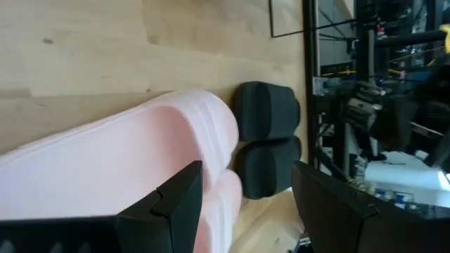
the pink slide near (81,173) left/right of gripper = Left.
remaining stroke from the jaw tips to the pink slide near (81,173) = 37 millimeters.
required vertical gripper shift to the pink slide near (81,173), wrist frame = Down 26 millimeters.
